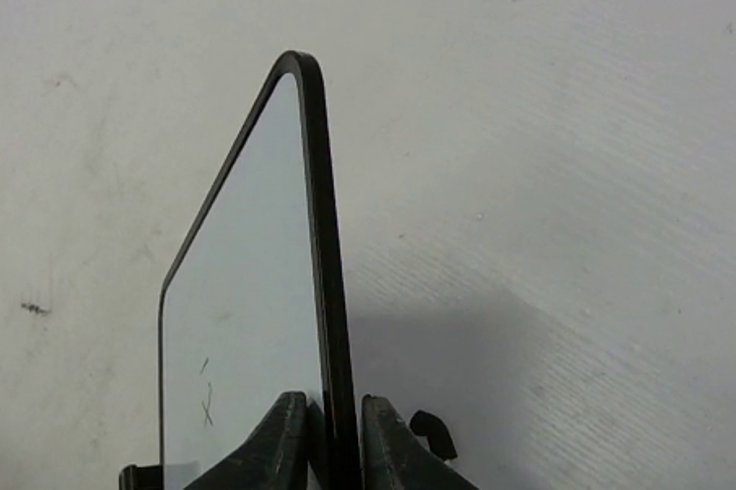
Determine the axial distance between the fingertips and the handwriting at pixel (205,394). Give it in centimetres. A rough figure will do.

about 5 cm

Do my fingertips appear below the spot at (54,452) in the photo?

no

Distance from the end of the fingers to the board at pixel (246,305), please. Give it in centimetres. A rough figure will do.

about 5 cm

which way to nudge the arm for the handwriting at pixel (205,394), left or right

left

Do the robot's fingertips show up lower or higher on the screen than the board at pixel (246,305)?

lower

